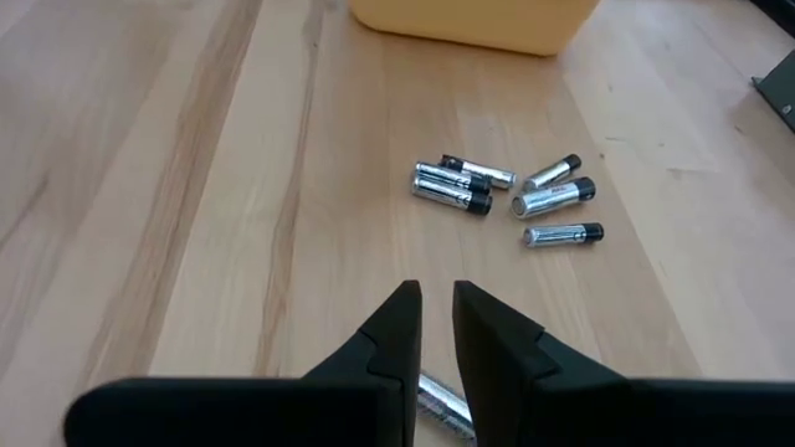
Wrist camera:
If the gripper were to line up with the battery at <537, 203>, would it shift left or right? Right.
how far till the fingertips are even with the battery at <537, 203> ~0.109 metres.
